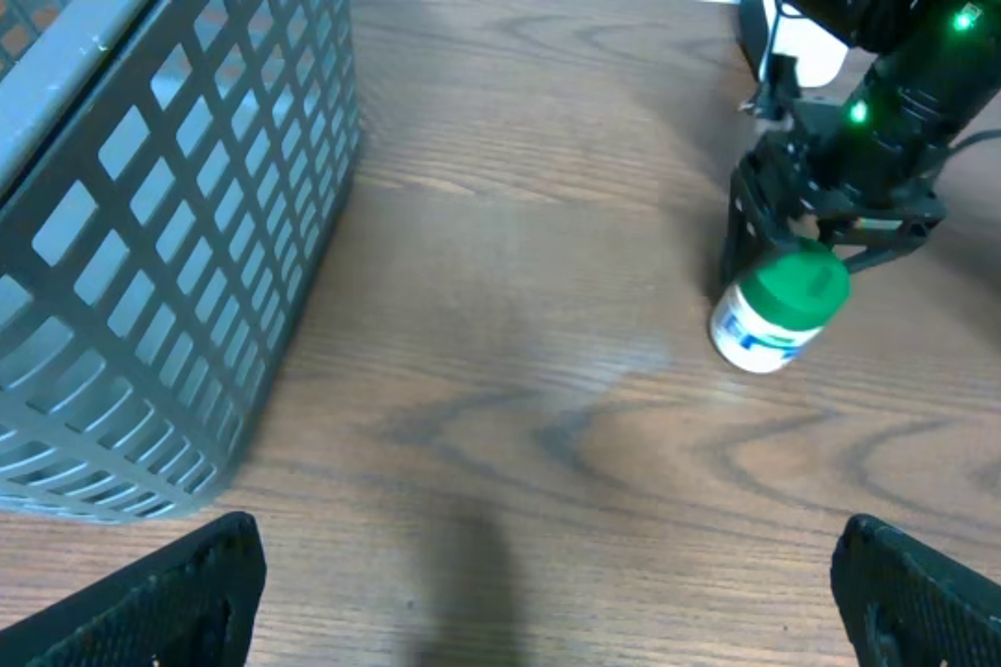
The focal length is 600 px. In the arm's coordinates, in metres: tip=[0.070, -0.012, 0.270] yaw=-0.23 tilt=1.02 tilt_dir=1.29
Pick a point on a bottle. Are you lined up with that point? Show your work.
Bottle: pixel (775, 308)
Spot straight below the gripper: (497, 665)
Offset right in the picture ~ 0.160 m
Offset up in the picture ~ 0.191 m
Picture right, in the arm's axes = (cos(yaw), sin(yaw)) = (cos(-0.23), sin(-0.23)) = (0.974, -0.228)
Picture up, in the arm's axes = (-sin(yaw), cos(yaw)) = (0.228, 0.974)
Move = offset right * picture right + offset up * picture up = 0.160 * (0.974, -0.228) + 0.191 * (0.228, 0.974) = (0.199, 0.150) m
Goal = tip + move = (0.070, -0.012) + (0.199, 0.150) = (0.269, 0.138) m
Distance to move = sqrt(0.199**2 + 0.150**2) = 0.249 m
Lined up (within 0.02 m)? 0.249 >= 0.02, so no
